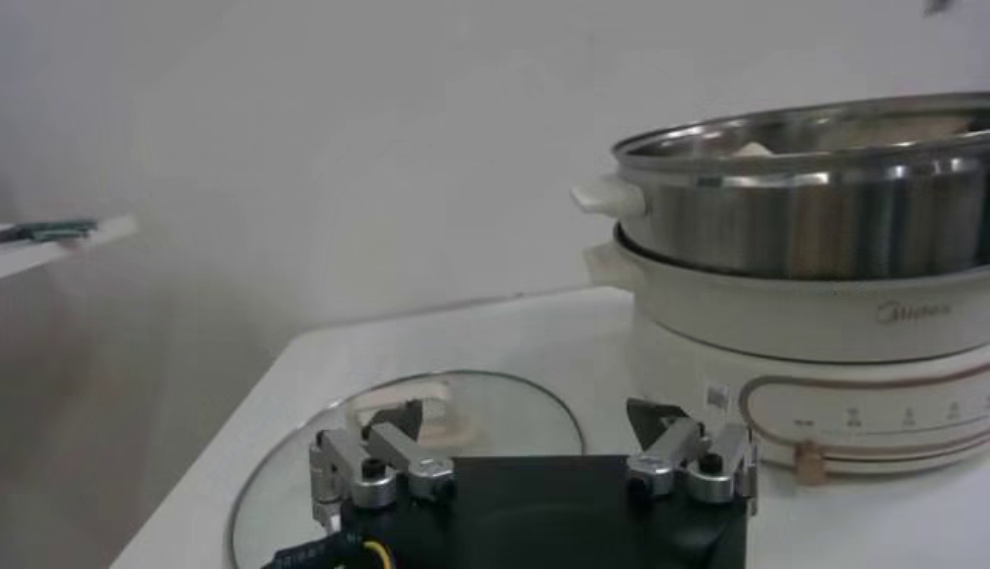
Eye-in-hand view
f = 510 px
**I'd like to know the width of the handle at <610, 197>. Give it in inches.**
About 2.1 inches.

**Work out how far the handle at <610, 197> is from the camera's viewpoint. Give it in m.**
About 0.368 meters.

